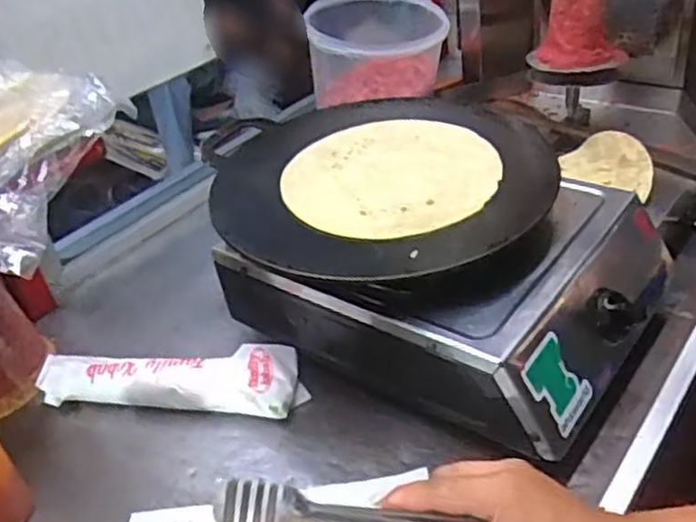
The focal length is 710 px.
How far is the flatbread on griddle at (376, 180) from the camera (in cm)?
70.7
